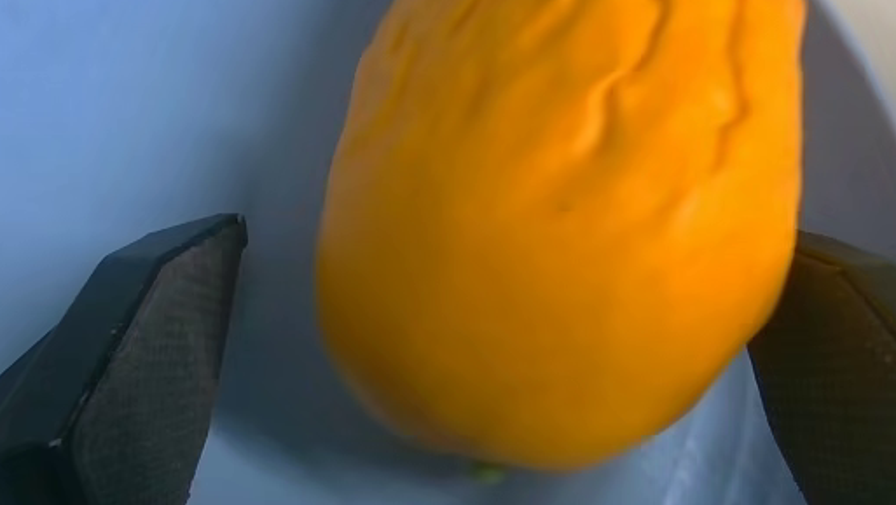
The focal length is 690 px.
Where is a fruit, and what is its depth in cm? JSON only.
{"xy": [575, 114], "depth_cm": 6.4}
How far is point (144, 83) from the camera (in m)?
0.117
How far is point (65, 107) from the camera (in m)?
0.113
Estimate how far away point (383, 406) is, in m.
0.075
